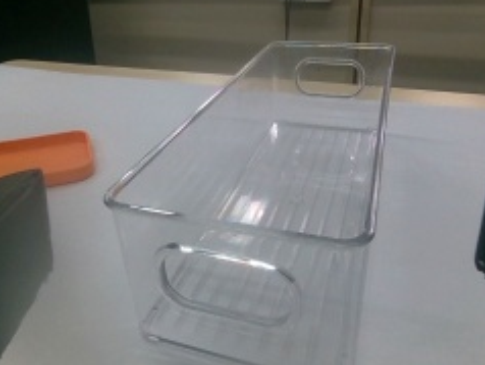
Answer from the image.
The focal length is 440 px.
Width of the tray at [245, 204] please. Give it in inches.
~4 inches
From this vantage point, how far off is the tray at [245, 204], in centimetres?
~29 centimetres
